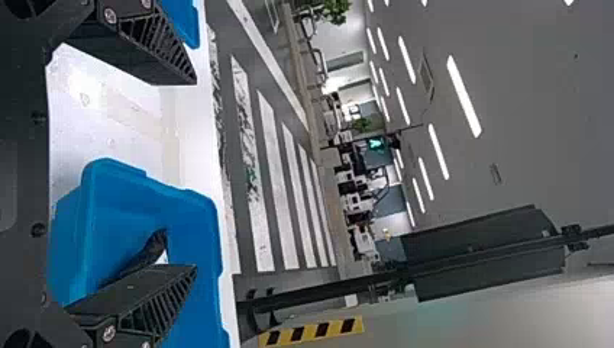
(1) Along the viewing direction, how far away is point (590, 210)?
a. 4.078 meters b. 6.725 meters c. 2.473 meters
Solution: c. 2.473 meters
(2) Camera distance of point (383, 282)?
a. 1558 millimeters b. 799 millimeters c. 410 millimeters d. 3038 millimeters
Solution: a. 1558 millimeters
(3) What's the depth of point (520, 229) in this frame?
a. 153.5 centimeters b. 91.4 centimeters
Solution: a. 153.5 centimeters
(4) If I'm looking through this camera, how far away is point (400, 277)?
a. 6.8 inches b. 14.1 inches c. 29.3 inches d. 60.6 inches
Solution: d. 60.6 inches
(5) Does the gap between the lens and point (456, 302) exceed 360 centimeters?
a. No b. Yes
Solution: a. No
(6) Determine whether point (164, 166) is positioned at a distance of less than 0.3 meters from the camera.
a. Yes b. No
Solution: b. No
